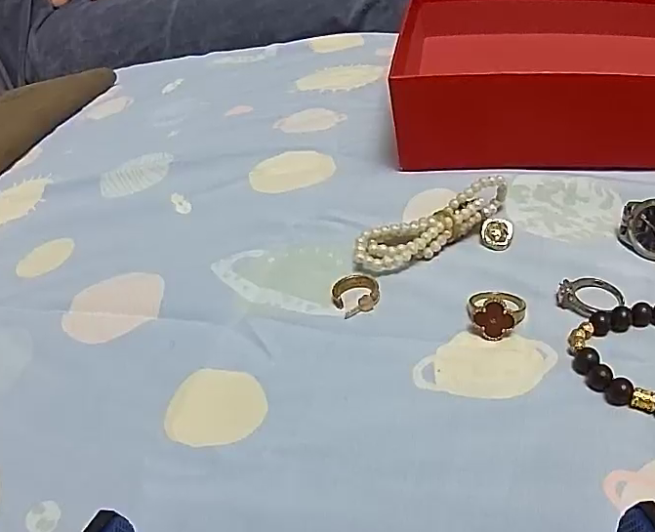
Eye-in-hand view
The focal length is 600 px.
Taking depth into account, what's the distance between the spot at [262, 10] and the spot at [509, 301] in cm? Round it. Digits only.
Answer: 85
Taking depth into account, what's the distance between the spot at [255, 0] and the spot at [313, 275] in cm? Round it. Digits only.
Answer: 82
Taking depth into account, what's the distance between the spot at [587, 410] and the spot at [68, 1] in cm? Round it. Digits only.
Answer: 126
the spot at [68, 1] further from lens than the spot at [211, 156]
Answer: yes
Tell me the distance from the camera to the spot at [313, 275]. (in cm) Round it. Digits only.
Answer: 24
